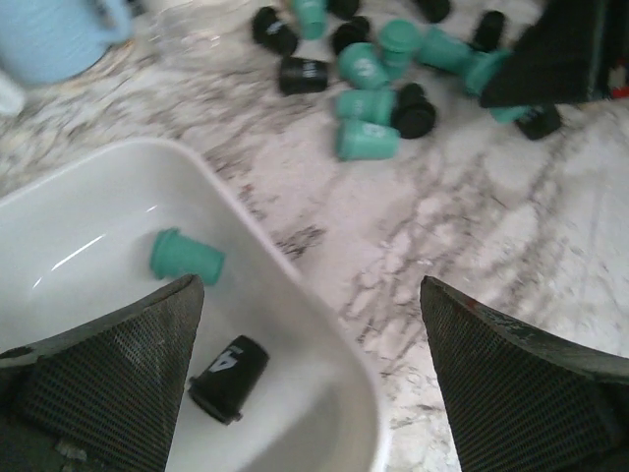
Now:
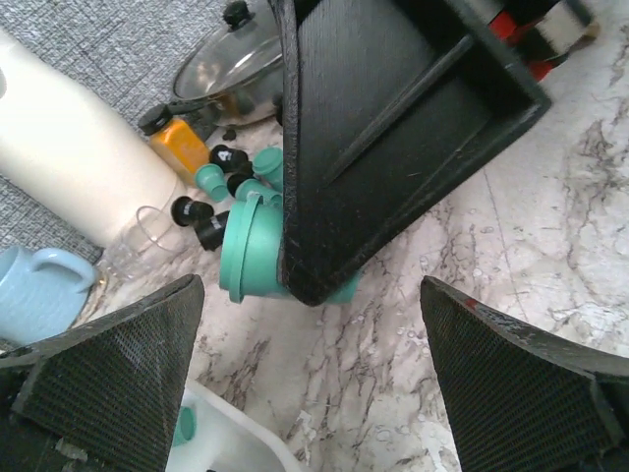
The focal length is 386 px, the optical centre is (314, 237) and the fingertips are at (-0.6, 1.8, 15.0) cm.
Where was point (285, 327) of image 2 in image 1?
[346, 228]
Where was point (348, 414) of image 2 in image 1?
[386, 344]
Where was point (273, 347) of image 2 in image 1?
[327, 241]
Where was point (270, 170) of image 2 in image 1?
[398, 50]
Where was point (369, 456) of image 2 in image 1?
[394, 389]
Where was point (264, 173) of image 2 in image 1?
[390, 49]
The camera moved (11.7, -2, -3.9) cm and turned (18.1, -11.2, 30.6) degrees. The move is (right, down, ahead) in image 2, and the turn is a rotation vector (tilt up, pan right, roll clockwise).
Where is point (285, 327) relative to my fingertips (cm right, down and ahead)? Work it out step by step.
In image 1: (346, 228)
Lens distortion: small
Corrected for the turn = (346, 228) rotated by (-18.1, 11.2, -30.6) degrees = (447, 312)
Shift in x = 447 − 285 = 162 px
Pixels from centre = 447 − 314 = 133 px
Depth = (focal length × move right − pixels from centre × move ahead) / shift = (386 × 11.7 − 133 × (-3.9)) / 162 = (4516.2 − (-518.7)) / 162 = 5034.9 / 162 = 31.1 cm
Right of the camera = (x − centre x) × depth / focal length = (285 − 314) × 31.1 / 386 = -2.3 cm
Down from the camera = (y − centre y) × depth / focal length = (327 − 237) × 31.1 / 386 = 7.3 cm
Offset = (right, down, depth) − fingertips = (-2.3, 7.3, 31.1) − (-0.6, 1.8, 15.0) = (-1.7, 5.5, 16.1) cm
Is that point where the fingertips would close? no
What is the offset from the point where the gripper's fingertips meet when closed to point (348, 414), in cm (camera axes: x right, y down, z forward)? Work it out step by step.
In image 1: (386, 344)
Lens distortion: small
Corrected for the turn = (386, 344) rotated by (-18.1, 11.2, -30.6) degrees = (573, 412)
Shift in x = 573 − 348 = 225 px
Pixels from centre = 573 − 314 = 259 px
Depth = (focal length × move right − pixels from centre × move ahead) / shift = (386 × 11.7 − 259 × (-3.9)) / 225 = (4516.2 − (-1010.1)) / 225 = 5526.3 / 225 = 24.6 cm
Right of the camera = (x − centre x) × depth / focal length = (348 − 314) × 24.6 / 386 = 2.2 cm
Down from the camera = (y − centre y) × depth / focal length = (414 − 237) × 24.6 / 386 = 11.3 cm
Offset = (right, down, depth) − fingertips = (2.2, 11.3, 24.6) − (-0.6, 1.8, 15.0) = (2.8, 9.5, 9.6) cm
Is that point where the fingertips would close? no
